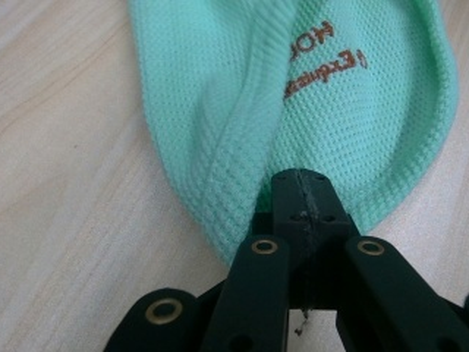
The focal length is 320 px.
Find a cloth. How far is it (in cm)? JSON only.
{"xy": [309, 84], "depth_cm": 10.6}
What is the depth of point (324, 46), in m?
0.112
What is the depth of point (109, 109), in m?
0.120
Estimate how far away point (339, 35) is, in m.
0.115
